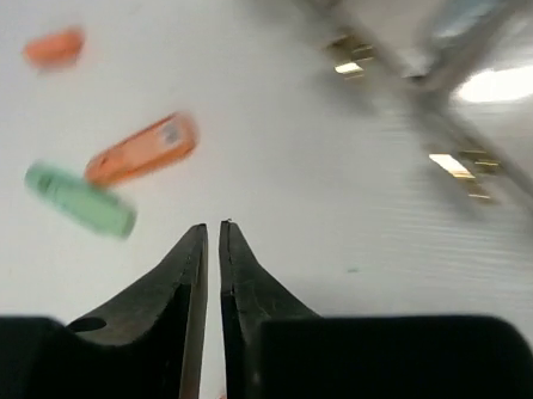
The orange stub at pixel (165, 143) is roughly 2.5cm across.
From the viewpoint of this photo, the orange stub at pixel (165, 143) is 30.2cm away.
